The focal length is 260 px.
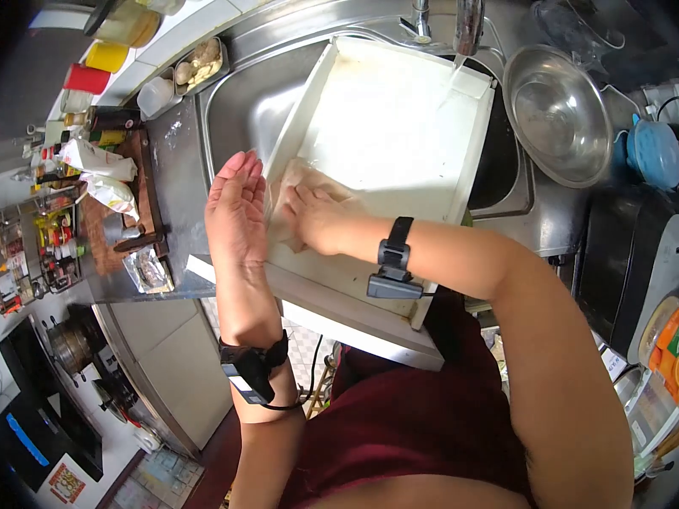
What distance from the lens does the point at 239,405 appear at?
278 mm

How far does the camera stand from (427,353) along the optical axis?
0.881 ft

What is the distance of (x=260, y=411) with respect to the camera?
10.55 inches

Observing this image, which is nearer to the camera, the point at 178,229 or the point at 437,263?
the point at 437,263

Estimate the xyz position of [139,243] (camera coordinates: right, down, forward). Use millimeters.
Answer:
(-537, -34, 548)

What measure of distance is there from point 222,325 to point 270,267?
20.1 centimetres

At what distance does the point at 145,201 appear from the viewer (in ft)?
1.654

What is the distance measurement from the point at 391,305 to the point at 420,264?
0.164 meters

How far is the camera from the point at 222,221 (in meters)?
0.234

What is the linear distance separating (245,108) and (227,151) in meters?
0.128

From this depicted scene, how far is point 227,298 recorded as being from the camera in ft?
0.806

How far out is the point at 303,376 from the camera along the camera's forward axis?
1.550m

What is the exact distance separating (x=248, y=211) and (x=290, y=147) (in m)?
0.187

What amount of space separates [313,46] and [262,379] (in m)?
0.574

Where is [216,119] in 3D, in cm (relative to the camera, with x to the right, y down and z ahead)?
(-33.4, -36.3, 57.9)

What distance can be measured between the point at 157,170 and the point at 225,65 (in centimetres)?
30.4

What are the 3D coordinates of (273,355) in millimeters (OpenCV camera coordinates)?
(-74, 110, 266)

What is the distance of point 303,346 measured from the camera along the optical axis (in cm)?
151.3

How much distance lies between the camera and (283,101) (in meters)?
0.598
